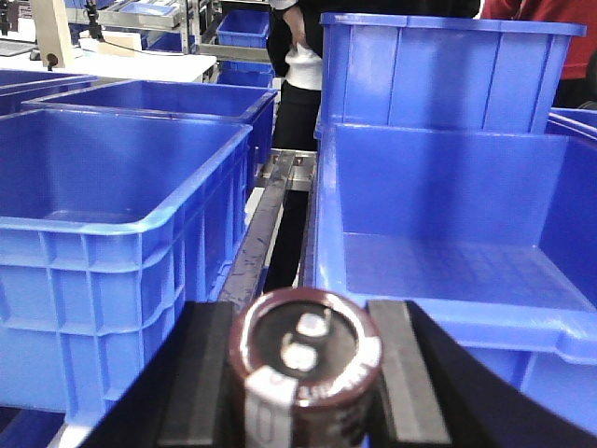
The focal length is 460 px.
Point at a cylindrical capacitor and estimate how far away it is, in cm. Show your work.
Location: (306, 351)
Edges: (232, 368), (379, 368)
Apparent span = 379 - 232 = 147 px
Actual span ≈ 2.6 cm
Depth = focal length · actual span / apparent span = 460 · 2.6 / 147 = 8.1 cm
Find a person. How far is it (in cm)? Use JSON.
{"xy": [298, 57], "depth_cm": 108.3}
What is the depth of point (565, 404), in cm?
23.4
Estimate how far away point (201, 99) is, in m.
1.015
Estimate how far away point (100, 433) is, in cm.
7.0
